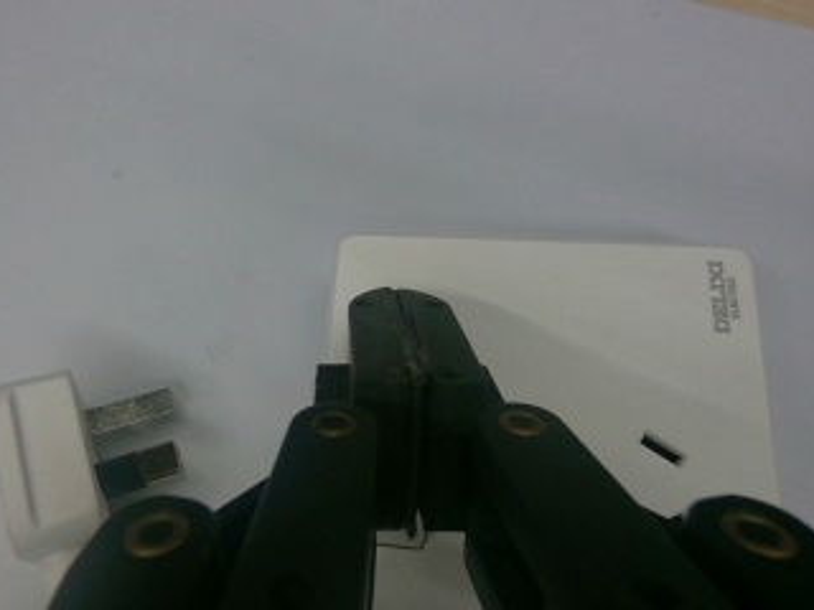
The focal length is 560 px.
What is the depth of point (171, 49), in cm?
17.3
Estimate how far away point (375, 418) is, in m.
0.07
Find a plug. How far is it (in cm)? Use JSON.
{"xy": [59, 489], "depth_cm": 10.8}
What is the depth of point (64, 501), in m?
0.11
